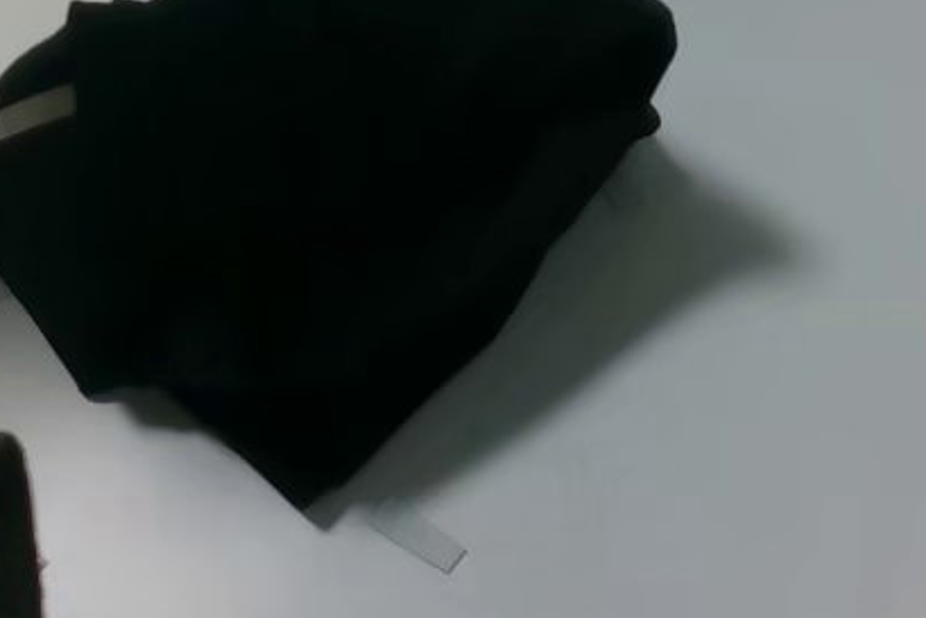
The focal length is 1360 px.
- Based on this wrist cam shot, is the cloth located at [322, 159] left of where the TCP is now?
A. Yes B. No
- A.
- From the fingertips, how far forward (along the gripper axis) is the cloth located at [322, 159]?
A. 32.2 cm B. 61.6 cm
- A.
